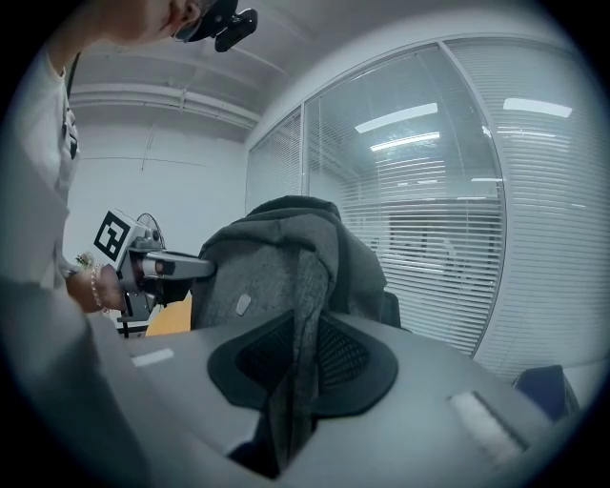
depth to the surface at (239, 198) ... 182 cm
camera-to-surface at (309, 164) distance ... 93 cm
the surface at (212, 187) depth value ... 160 cm
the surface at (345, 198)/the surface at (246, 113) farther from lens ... the surface at (246, 113)
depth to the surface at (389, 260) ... 59 cm
